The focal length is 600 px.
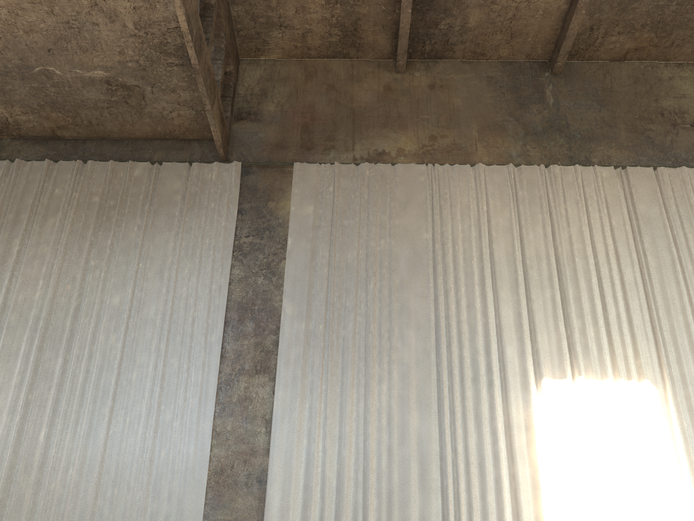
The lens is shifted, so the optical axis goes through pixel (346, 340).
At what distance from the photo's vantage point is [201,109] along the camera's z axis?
428 inches

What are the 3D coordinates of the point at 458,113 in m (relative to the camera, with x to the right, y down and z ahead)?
(2.21, -4.51, 11.82)

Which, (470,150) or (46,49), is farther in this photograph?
(470,150)

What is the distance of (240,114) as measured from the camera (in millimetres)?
11846

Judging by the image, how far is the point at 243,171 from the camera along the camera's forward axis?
36.9 ft

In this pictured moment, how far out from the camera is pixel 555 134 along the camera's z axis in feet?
38.0

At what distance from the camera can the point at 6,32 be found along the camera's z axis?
947 cm

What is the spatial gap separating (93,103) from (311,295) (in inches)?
212

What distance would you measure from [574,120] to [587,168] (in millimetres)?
1348

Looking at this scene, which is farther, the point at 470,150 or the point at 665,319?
the point at 470,150

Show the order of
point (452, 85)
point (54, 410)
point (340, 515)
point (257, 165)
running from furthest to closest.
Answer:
point (452, 85)
point (257, 165)
point (54, 410)
point (340, 515)

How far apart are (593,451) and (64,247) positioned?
928cm

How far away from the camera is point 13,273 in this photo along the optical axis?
1020 cm

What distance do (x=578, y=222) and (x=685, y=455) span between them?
428 centimetres

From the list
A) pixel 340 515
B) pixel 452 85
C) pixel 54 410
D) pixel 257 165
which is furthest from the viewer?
pixel 452 85

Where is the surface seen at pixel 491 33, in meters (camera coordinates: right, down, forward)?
(2.86, -6.10, 11.82)

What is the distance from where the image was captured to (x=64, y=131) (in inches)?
451

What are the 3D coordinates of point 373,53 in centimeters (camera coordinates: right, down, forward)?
(54, -593, 1231)

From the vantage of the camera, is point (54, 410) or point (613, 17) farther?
point (613, 17)

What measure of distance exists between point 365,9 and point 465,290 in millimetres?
5894

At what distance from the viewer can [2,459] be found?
29.3 ft

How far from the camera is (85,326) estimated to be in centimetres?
977

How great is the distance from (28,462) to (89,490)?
1.07m
